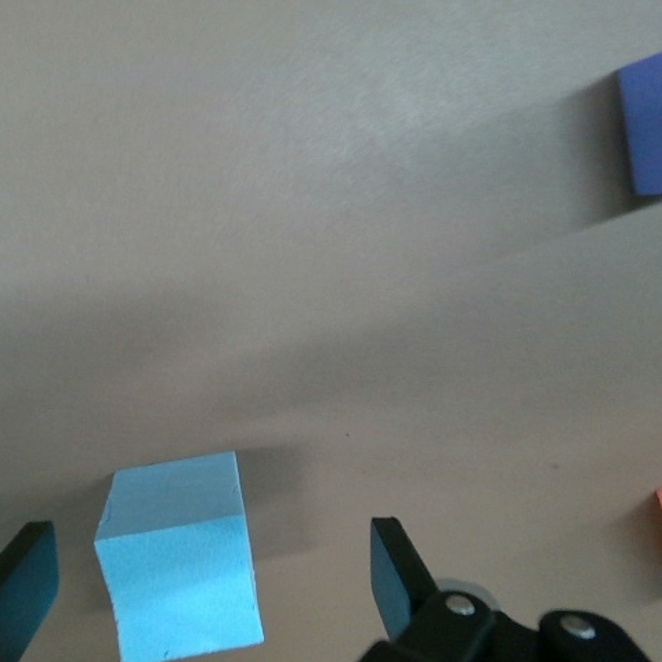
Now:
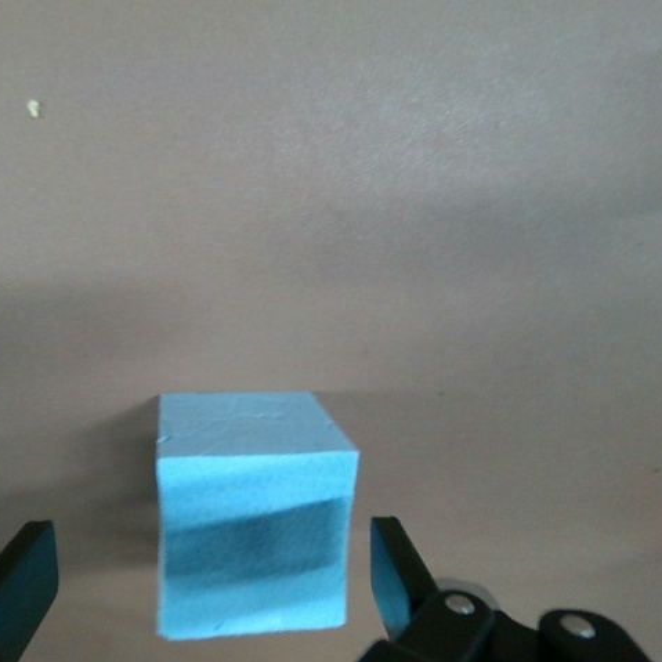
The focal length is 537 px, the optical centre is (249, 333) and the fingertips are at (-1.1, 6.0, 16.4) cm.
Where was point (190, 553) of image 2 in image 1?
[133, 604]
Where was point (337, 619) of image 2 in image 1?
[258, 638]
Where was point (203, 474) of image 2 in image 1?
[129, 549]
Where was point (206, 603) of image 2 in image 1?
[154, 637]
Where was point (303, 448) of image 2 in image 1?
[205, 517]
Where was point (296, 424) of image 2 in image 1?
[208, 492]
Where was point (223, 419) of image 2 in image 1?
[154, 493]
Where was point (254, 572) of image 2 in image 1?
[182, 613]
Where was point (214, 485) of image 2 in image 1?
[138, 556]
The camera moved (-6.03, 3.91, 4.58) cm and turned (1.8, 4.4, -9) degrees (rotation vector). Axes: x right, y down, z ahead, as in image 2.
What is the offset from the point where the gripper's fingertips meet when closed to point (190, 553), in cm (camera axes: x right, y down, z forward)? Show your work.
In image 1: (133, 604)
Lens distortion: small
Without the rotation = (133, 604) rotated by (-1.8, -4.4, 9) degrees = (43, 606)
Parallax in x = 43 - 190 = -147 px
Pixels from centre = 43 - 249 = -206 px
Depth = (focal length × move right - pixels from centre × move ahead) / parallax = (537 × (-6.03) - (-206) × 4.58) / (-147) = (-3238.11 - (-943.48)) / (-147) = -2294.63 / (-147) = 15.6 cm
Right of the camera = (x - centre x) × depth / focal length = (190 - 249) × 15.6 / 537 = -1.7 cm
Down from the camera = (y - centre y) × depth / focal length = (553 - 333) × 15.6 / 537 = 6.4 cm
From the fingertips = (right, down, depth) - fingertips = (-1.7, 6.4, 15.6) - (-1.1, 6.0, 16.4) = (-0.6, 0.4, -0.8) cm
If I closed now, would that point be between the fingertips? yes
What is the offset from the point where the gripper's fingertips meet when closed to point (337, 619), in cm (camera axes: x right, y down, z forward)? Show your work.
In image 1: (258, 638)
Lens distortion: small
Without the rotation = (258, 638) rotated by (-1.8, -4.4, 9) degrees = (166, 657)
Parallax in x = 166 - 337 = -171 px
Pixels from centre = 166 - 249 = -83 px
Depth = (focal length × move right - pixels from centre × move ahead) / parallax = (537 × (-6.03) - (-83) × 4.58) / (-171) = (-3238.11 - (-380.14)) / (-171) = -2857.97 / (-171) = 16.7 cm
Right of the camera = (x - centre x) × depth / focal length = (337 - 249) × 16.7 / 537 = 2.7 cm
Down from the camera = (y - centre y) × depth / focal length = (619 - 333) × 16.7 / 537 = 8.9 cm
From the fingertips = (right, down, depth) - fingertips = (2.7, 8.9, 16.7) - (-1.1, 6.0, 16.4) = (3.8, 2.9, 0.3) cm
If I closed now, would that point be between the fingertips? no
